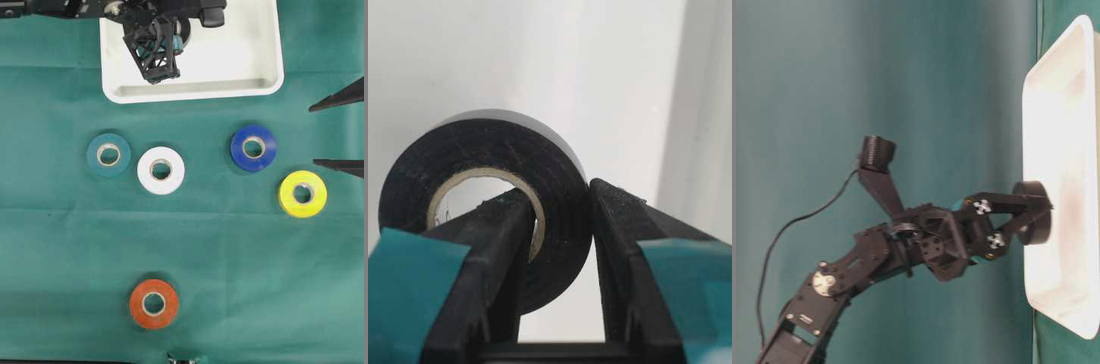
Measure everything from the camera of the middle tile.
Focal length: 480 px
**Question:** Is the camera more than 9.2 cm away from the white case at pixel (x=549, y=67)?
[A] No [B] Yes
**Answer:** [B] Yes

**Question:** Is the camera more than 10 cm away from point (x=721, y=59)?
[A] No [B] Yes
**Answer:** [B] Yes

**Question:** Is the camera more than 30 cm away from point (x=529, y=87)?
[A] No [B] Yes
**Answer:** [A] No

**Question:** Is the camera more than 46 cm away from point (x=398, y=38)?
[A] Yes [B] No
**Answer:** [B] No

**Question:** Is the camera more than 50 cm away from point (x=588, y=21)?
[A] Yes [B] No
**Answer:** [B] No

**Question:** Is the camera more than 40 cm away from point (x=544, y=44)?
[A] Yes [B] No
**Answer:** [B] No

